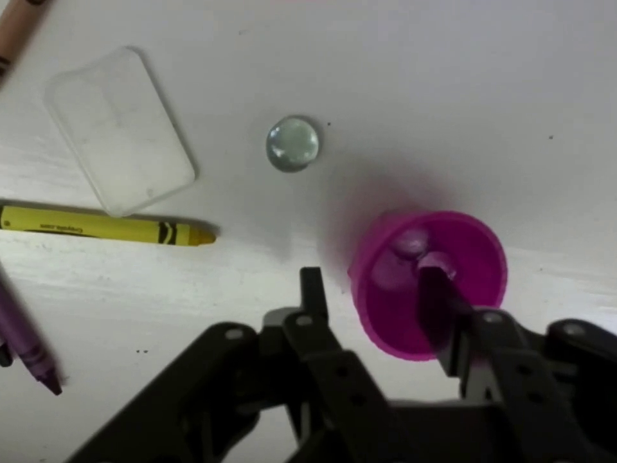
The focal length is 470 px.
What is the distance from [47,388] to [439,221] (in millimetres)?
176

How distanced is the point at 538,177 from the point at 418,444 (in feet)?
0.561

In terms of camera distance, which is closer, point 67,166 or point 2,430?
point 67,166

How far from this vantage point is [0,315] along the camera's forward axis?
176 millimetres

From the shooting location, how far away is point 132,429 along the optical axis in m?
0.085

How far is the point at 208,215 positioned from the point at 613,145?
18.3cm

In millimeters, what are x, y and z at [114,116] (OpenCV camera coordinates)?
(-71, -42, 170)

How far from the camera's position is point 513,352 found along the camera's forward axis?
4.19 inches

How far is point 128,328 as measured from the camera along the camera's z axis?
7.71 inches

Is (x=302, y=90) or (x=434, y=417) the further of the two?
(x=302, y=90)

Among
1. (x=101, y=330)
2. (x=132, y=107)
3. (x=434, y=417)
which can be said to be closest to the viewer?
(x=434, y=417)

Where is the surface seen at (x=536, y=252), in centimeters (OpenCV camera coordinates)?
(10.8, 1.0, 22.8)

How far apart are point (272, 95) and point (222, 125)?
0.023m

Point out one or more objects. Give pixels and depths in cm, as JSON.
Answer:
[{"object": "pink cup", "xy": [398, 308], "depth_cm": 20.7}, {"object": "counter", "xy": [484, 128], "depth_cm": 20.3}]

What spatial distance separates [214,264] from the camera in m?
0.196

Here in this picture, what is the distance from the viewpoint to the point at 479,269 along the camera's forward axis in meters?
0.196

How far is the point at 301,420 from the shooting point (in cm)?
11.2

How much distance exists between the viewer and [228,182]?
0.187 m
